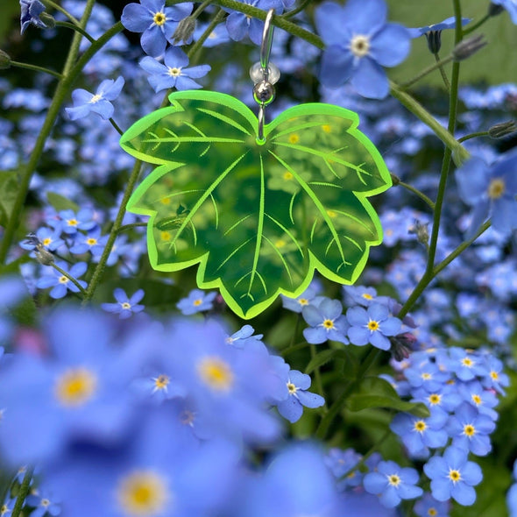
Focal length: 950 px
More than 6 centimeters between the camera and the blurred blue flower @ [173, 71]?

Yes

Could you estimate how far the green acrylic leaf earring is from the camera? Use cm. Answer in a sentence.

The camera sees the green acrylic leaf earring at a depth of 11.3 centimeters.

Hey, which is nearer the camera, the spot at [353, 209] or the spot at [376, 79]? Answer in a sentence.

Comparing the spot at [353, 209] and the spot at [376, 79], the smaller distance from the camera belongs to the spot at [376, 79].

